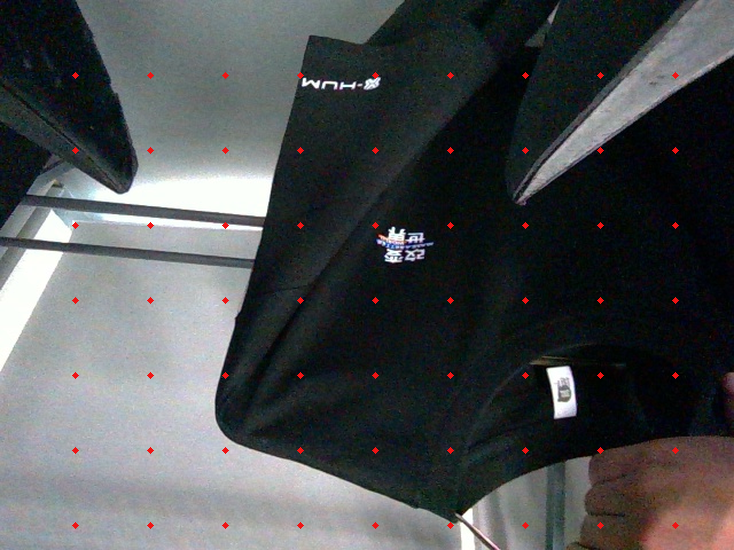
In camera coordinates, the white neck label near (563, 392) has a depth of 268 mm.
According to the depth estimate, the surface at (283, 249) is 288 mm from the camera.
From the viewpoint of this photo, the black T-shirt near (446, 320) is 280 mm away.
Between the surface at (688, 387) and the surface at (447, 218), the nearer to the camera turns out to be the surface at (688, 387).
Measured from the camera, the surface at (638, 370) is 276 mm away.
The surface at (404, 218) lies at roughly 327 mm from the camera.
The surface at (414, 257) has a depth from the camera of 313 mm.
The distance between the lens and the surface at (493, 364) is 257 mm.
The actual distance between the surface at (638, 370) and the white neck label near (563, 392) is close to 51 mm.
